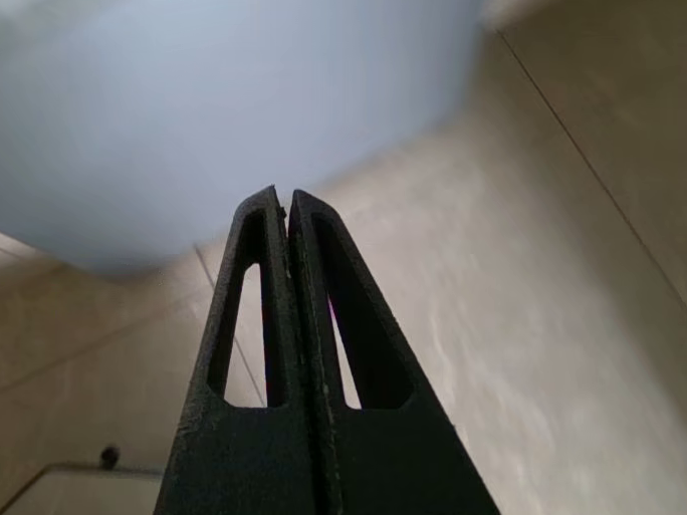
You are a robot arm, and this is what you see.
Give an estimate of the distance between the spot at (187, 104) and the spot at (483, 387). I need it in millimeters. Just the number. 610
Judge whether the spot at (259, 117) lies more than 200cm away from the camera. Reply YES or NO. NO
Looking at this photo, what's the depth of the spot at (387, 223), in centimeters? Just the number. 105.8
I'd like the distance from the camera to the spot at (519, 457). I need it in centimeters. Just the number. 97.1
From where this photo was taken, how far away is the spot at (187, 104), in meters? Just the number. 0.638
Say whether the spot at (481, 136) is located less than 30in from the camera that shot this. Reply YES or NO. NO
